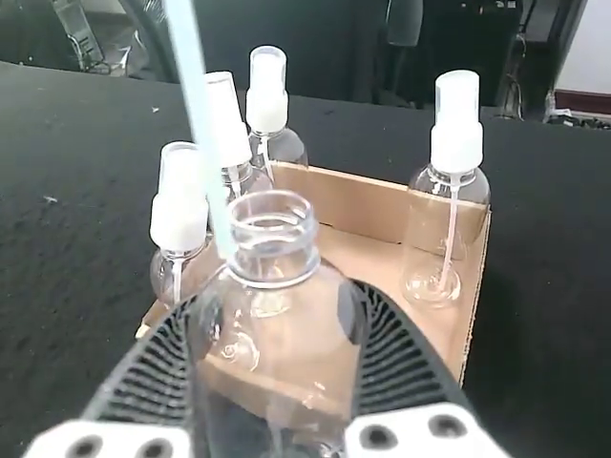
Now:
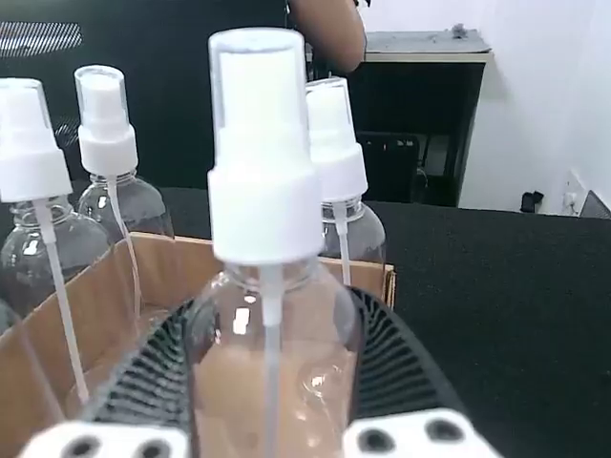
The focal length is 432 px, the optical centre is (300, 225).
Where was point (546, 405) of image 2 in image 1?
[593, 319]
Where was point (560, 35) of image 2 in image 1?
out of view
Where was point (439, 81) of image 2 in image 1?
out of view
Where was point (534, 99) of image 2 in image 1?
out of view
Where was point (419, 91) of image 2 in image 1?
out of view
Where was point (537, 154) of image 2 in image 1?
out of view
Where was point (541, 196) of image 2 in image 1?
out of view
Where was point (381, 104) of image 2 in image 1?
out of view
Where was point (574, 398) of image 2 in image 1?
out of view
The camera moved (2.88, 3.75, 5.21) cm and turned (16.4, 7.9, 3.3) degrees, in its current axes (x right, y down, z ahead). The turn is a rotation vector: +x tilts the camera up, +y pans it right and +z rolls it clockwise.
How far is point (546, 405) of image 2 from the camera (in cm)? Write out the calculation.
In image 1: (593, 319)
Lens distortion: small
Corrected for the turn = (593, 319) rotated by (-16.4, -7.9, -3.3) degrees = (545, 430)
Disparity in y = 430 - 405 = 25 px
Pixels from centre = 430 - 225 = 205 px
Depth = (focal length * move down - pixels from centre * move ahead) / disparity = (432 * 3.75 - 205 * 5.21) / 25 = (1620 - 1068.05) / 25 = 551.95 / 25 = 22.1 cm
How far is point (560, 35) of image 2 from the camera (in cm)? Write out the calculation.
In image 1: out of view, so can't triangulate
Depth by eye: about 128.2 cm
